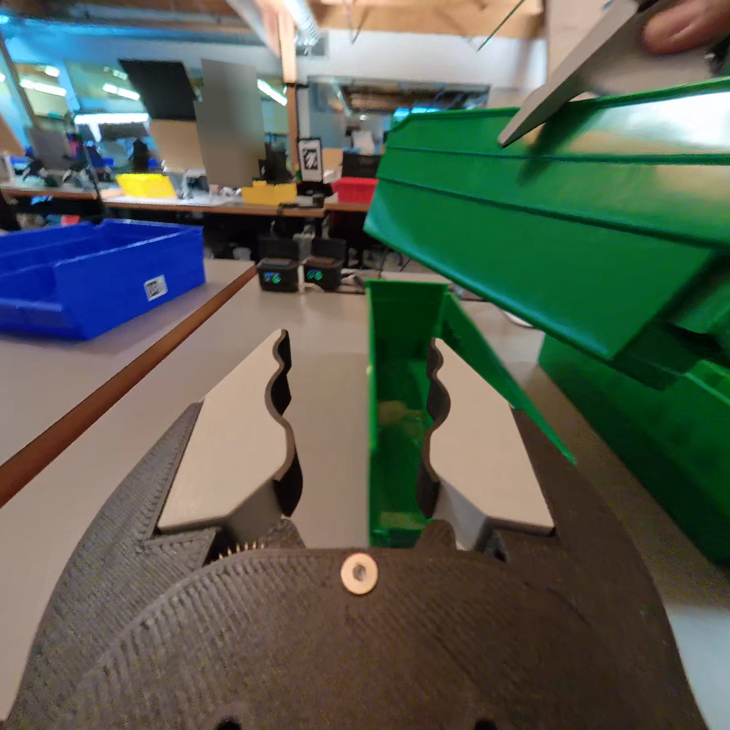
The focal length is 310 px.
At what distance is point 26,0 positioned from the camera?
442.8 centimetres

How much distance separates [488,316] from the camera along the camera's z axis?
56.6cm

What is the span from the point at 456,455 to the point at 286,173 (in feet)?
8.566

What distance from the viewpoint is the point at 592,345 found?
0.438 feet

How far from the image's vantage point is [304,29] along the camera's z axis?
181.67 inches

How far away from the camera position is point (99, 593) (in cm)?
5.1

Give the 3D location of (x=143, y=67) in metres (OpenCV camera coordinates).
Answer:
(-0.946, -1.270, 1.305)

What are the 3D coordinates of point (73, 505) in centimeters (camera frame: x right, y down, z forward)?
(-21.4, 10.3, 22.5)

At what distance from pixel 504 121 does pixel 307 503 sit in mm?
290

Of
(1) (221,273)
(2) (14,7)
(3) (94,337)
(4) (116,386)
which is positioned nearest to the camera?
(4) (116,386)

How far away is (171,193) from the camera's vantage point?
183.8 cm

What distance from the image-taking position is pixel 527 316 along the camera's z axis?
15.9 centimetres

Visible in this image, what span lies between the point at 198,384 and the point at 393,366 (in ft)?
0.771

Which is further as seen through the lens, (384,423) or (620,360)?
(384,423)

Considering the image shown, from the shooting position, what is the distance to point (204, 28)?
4.953 metres

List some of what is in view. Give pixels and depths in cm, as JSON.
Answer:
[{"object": "blue bin", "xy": [102, 276], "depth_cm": 40.4}, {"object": "grey desk", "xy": [324, 379], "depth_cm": 37.6}]

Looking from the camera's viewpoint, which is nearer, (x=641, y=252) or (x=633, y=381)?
(x=641, y=252)

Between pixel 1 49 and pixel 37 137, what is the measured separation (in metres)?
4.566
